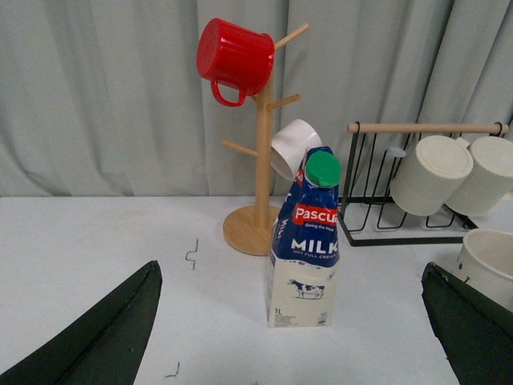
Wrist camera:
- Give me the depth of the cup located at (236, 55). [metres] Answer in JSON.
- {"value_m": 0.342}
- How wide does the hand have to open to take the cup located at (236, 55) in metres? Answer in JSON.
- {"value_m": 0.088}
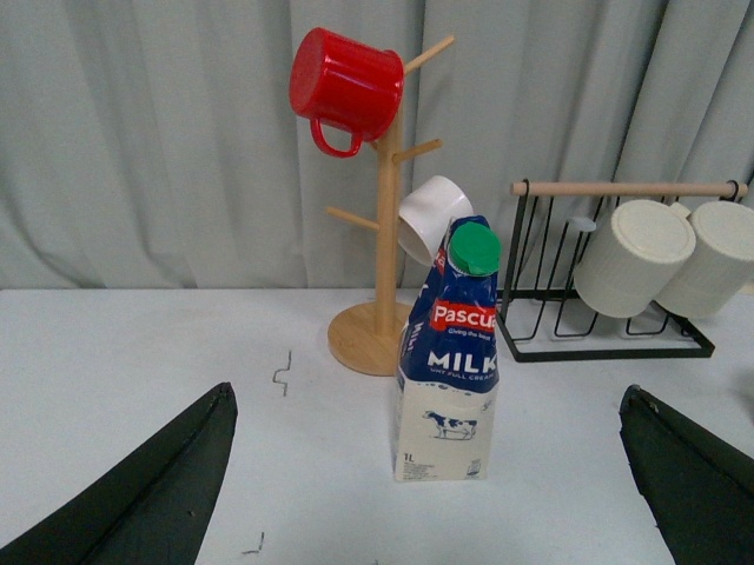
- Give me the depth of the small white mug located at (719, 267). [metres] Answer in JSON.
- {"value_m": 0.429}
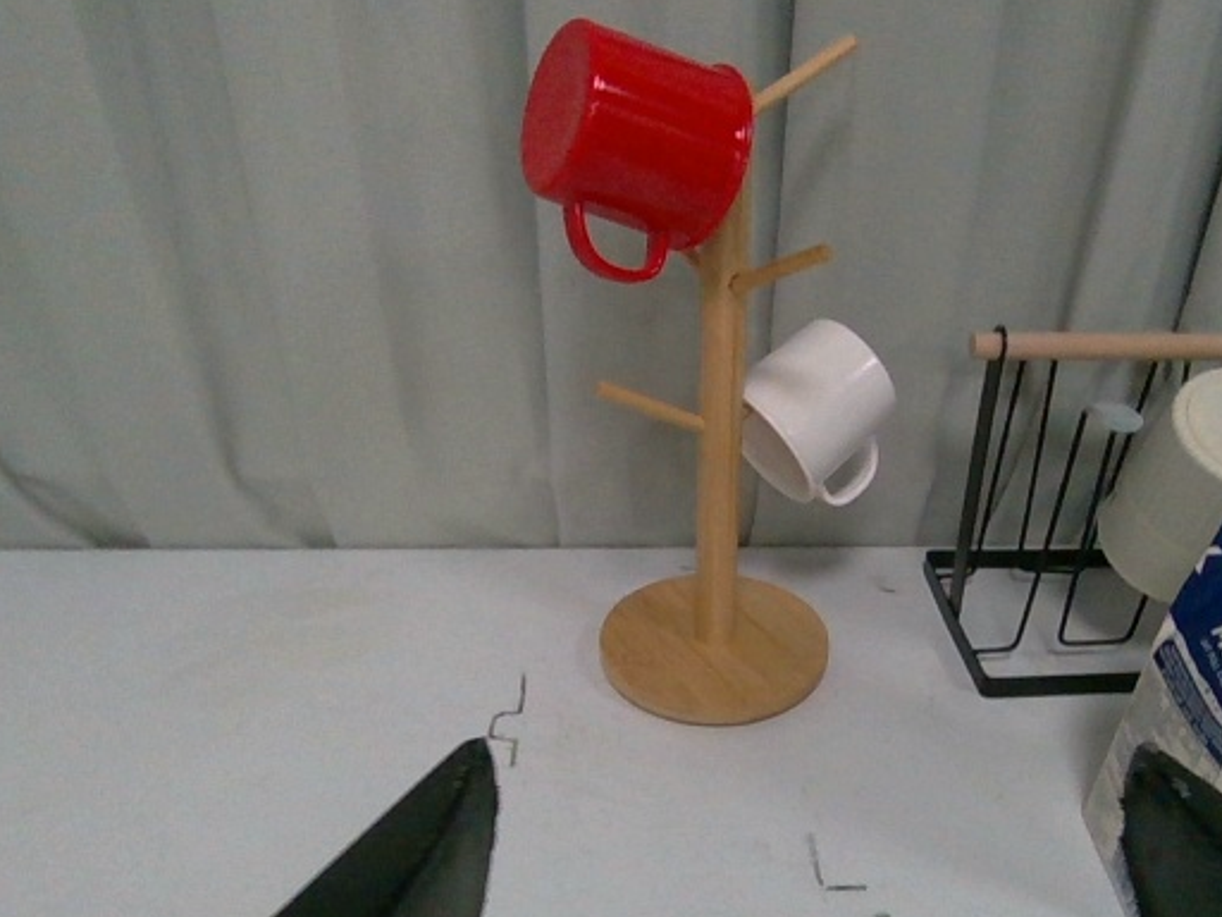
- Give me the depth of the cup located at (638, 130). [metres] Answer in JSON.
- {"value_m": 0.342}
